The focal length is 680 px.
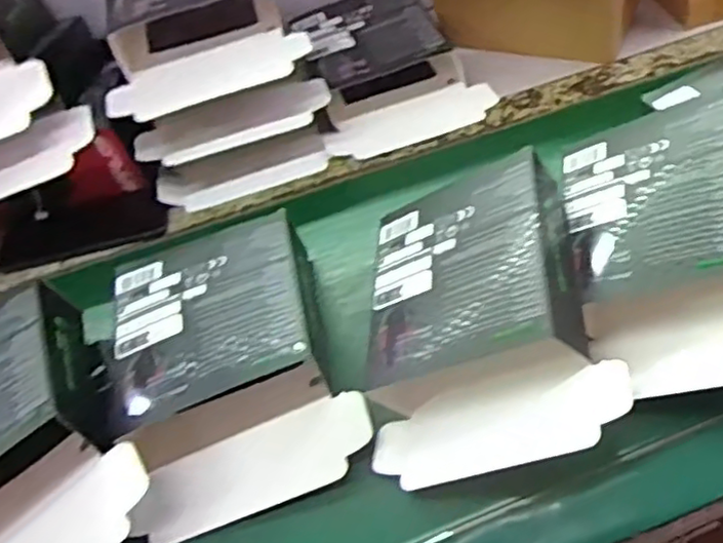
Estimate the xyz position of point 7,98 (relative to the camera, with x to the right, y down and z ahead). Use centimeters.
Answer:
(-30.5, -15.3, 71.1)

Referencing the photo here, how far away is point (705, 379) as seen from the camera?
1.504 feet

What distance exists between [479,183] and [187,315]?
0.858 feet

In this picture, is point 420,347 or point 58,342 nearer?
point 420,347

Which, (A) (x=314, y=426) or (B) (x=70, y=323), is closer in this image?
(A) (x=314, y=426)

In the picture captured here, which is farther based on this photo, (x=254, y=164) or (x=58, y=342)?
(x=254, y=164)

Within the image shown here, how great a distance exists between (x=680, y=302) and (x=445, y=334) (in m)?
0.194

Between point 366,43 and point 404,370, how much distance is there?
1.530 ft

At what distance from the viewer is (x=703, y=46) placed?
0.771 m

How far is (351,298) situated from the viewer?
0.661 m

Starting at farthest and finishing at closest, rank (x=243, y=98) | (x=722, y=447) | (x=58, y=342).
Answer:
(x=243, y=98) > (x=58, y=342) > (x=722, y=447)

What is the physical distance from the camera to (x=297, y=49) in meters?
0.735

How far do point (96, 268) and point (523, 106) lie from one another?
1.575 ft

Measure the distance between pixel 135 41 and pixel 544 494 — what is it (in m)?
0.643

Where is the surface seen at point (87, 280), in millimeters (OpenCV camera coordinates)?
(-257, 12, 748)

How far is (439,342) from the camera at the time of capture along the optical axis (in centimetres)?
50.8

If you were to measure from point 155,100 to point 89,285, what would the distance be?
7.70 inches

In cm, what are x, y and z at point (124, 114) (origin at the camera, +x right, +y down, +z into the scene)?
(-22.1, -15.2, 75.1)

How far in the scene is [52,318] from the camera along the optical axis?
626 mm

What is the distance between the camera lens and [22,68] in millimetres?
720

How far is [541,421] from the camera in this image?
0.465 m

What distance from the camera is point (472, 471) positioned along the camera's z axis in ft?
1.576

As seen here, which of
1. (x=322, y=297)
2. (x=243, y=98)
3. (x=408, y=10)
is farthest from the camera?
(x=408, y=10)
